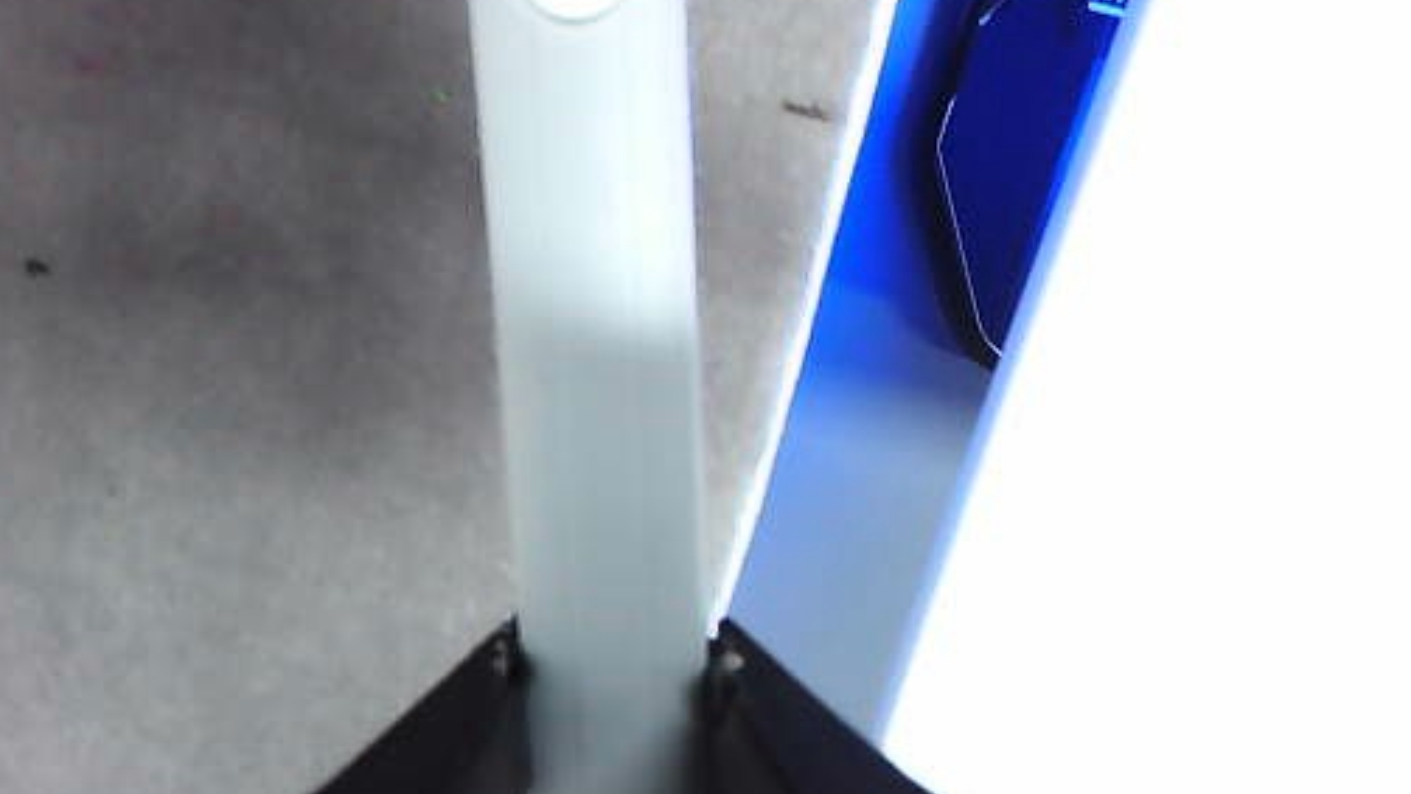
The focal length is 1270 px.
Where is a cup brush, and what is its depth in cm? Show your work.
Location: (598, 295)
Endpoints: (503, 412), (699, 398)
Apparent span = √((699 − 503)² + (412 − 398)²) = 196 px
Actual span ≈ 1.8 cm
Depth = focal length × actual span / apparent span = 1270 × 1.8 / 196 = 11.7 cm
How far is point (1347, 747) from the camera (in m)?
0.242
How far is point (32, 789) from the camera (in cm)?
29.5
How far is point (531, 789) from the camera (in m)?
0.122
